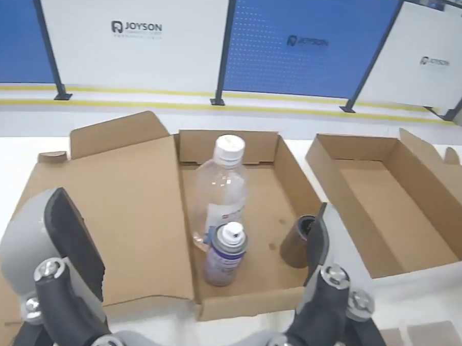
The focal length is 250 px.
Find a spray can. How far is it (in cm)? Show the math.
Position in the image: (228, 241)
Edges: (208, 250), (242, 257)
Apparent size = sqrt((242 - 208)^2 + (257 - 250)^2) = 35 px
Real size: about 4.0 cm
Distance = focal length * real size / apparent size = 250 * 4.0 / 35 = 28.6 cm
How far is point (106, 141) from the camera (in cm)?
45.8
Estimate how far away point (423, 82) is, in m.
2.389
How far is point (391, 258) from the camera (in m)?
0.326
